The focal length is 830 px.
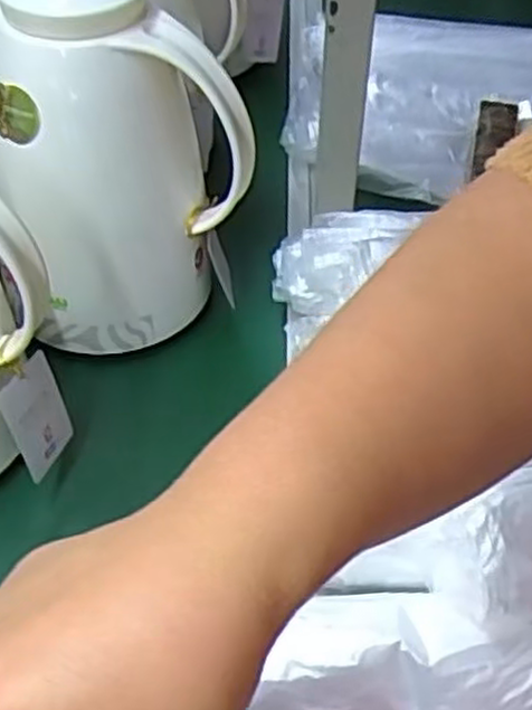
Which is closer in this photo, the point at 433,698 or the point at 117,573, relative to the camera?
the point at 117,573

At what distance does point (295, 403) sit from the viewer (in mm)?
244

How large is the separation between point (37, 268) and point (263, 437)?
257 mm

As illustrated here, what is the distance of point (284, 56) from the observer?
920 mm

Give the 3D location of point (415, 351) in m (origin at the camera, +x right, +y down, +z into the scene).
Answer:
(0.045, -0.001, 0.249)

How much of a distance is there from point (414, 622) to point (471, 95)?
2.110ft

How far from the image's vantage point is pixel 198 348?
659mm

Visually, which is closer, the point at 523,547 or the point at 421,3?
the point at 523,547

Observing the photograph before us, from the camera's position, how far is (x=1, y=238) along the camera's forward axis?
0.43 m

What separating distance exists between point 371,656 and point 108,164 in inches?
14.17

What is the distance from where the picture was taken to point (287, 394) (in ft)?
0.82

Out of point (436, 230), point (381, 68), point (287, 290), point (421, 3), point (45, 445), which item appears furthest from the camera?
point (421, 3)

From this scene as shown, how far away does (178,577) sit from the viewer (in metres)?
0.21

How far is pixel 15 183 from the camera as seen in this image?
1.713 feet

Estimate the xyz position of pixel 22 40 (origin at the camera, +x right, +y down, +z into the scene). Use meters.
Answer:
(-0.143, -0.185, 0.484)

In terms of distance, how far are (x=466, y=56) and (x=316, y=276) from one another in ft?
1.71

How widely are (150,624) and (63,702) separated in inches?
1.10

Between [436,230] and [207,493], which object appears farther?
[436,230]

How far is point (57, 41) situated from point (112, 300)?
0.18 m

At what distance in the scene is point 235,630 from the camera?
21.3cm

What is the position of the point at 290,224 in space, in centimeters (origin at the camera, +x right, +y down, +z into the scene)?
(2.3, -12.5, 79.6)

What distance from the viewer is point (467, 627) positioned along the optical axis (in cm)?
41.4

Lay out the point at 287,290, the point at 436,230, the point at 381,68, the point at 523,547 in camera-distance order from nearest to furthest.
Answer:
1. the point at 436,230
2. the point at 523,547
3. the point at 287,290
4. the point at 381,68
